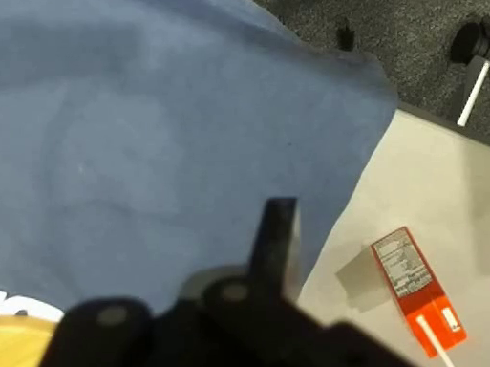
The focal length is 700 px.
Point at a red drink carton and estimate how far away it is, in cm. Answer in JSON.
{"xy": [427, 297], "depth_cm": 48.2}
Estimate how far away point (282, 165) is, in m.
0.502
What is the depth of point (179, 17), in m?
0.448
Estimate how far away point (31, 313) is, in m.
0.504
